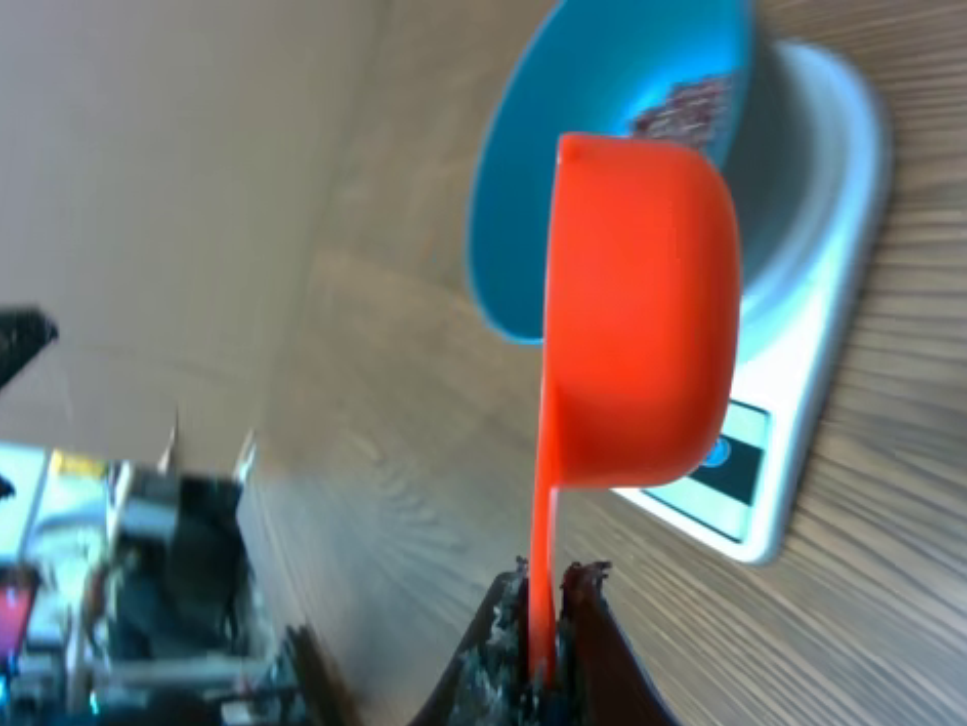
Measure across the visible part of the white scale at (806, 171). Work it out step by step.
True span: about 20.6 cm
Edges: (693, 536), (844, 61)
Span in the image = sqrt((844 - 693)^2 + (536 - 61)^2) = 498 px
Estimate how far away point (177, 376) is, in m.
0.946
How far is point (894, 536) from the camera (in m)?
0.235
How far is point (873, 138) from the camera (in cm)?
25.4
